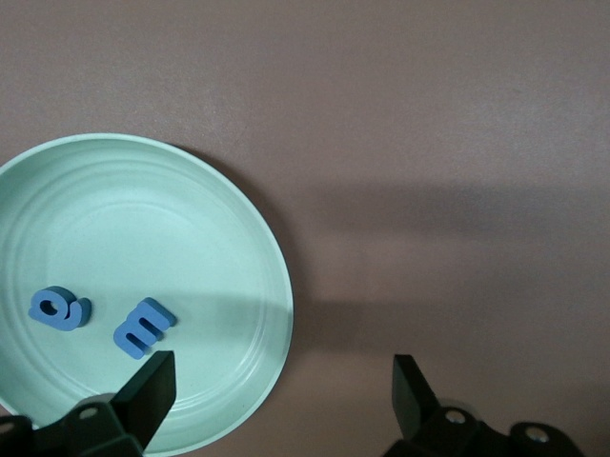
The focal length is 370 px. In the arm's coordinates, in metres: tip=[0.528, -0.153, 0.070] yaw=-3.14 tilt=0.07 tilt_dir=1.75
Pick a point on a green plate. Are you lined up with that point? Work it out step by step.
Green plate: at (243, 237)
Going straight down, the gripper lands at: (289, 326)
Error right in the picture ~ -0.026 m
Error up in the picture ~ 0.050 m
Picture right, in the arm's axes = (cos(yaw), sin(yaw)) = (cos(-3.14), sin(-3.14)) = (-1.000, -0.002)
Picture up, in the arm's axes = (-sin(yaw), cos(yaw)) = (0.002, -1.000)
Move = error right * picture right + error up * picture up = -0.026 * (-1.000, -0.002) + 0.050 * (0.002, -1.000) = (0.026, -0.050) m
Target = tip + move = (0.528, -0.153) + (0.026, -0.050) = (0.554, -0.203) m
Distance to move = sqrt(0.026**2 + (-0.050)**2) = 0.056 m
Lined up (within 0.02 m)? 0.056 >= 0.02, so no
